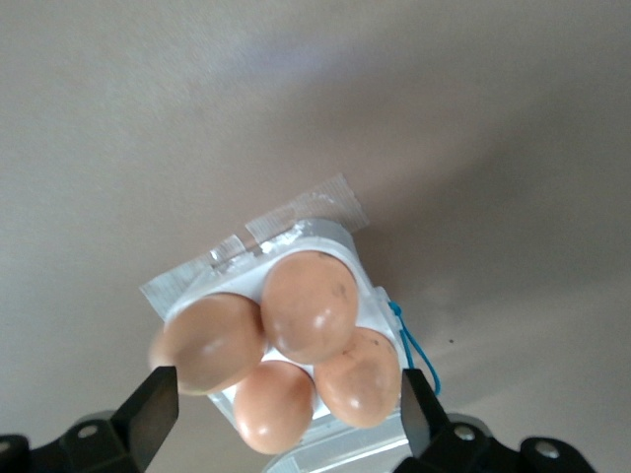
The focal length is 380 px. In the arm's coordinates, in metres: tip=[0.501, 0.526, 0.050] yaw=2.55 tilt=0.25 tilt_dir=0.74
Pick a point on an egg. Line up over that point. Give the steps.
Egg: pixel (213, 342)
Spot straight below the gripper: (293, 368)
Error right in the image ≈ -0.033 m
Error up in the image ≈ 0.017 m
Image right, in the arm's axes = (cos(yaw), sin(yaw)) = (cos(2.55), sin(2.55)) = (-0.830, 0.558)
Image up, in the arm's axes = (-sin(yaw), cos(yaw)) = (-0.558, -0.830)
Move = error right × image right + error up × image up = -0.033 × (-0.830, 0.558) + 0.017 × (-0.558, -0.830) = (0.018, -0.033) m
Target = tip + move = (0.501, 0.526) + (0.018, -0.033) = (0.519, 0.493) m
Length of the move = √(0.018² + (-0.033)²) = 0.038 m
Lined up already (within 0.02 m)? 0.038 ≥ 0.02, so no
